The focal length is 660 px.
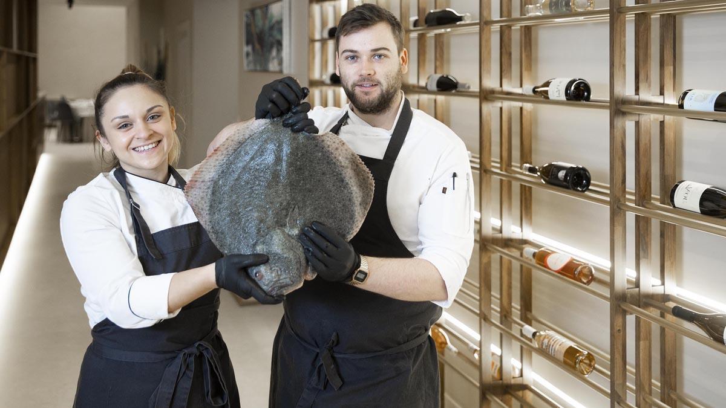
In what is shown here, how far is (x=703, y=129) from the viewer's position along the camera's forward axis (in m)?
1.85

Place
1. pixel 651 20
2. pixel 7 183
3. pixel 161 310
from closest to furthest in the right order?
pixel 161 310 → pixel 651 20 → pixel 7 183

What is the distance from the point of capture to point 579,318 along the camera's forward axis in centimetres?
246

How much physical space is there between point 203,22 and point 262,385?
348 centimetres

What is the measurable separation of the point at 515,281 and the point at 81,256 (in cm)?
190

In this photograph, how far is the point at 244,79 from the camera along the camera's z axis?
17.7 feet

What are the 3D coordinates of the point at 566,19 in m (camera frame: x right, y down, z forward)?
(0.66, -0.60, 2.16)

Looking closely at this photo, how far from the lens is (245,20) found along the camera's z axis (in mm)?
5406

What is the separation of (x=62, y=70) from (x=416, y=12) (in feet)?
39.3

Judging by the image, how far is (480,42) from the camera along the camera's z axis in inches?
103

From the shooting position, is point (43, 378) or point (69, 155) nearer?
point (43, 378)

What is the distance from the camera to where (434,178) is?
5.49 ft

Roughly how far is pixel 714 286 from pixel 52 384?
3.32 m

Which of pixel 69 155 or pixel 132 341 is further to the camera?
pixel 69 155

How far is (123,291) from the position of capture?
136cm

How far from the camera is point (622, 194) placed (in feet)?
6.44

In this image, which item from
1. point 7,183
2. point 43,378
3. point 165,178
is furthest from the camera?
point 7,183

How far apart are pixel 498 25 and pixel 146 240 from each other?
1.65 metres

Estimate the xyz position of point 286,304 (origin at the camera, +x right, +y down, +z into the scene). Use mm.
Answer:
(-210, 276, 1822)

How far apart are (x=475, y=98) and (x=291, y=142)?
1.95 m

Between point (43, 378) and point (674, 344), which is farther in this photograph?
point (43, 378)

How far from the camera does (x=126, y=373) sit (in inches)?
60.2

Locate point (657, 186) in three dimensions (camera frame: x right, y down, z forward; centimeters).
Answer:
(90, -5, 203)
